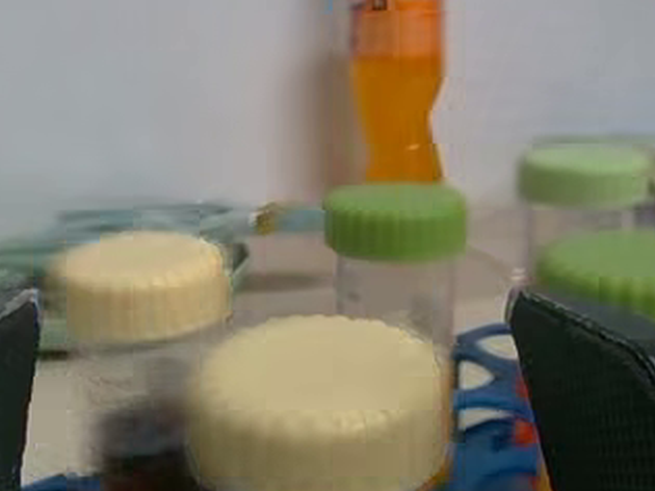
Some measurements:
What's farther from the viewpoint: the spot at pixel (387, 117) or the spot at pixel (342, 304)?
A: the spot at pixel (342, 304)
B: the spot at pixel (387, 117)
B
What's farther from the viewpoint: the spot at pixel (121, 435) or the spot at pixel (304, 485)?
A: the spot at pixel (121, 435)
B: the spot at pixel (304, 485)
A
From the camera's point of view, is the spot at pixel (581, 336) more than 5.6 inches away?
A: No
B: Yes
A
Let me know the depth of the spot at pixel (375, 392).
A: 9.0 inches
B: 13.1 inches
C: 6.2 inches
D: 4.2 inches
D
